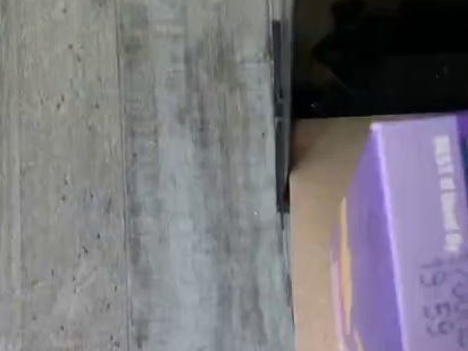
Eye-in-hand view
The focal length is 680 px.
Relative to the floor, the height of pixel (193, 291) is 0.0 cm.
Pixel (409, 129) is 27.6 cm above the floor.
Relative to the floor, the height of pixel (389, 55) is 13.6 cm.
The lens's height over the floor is 38.1 cm.
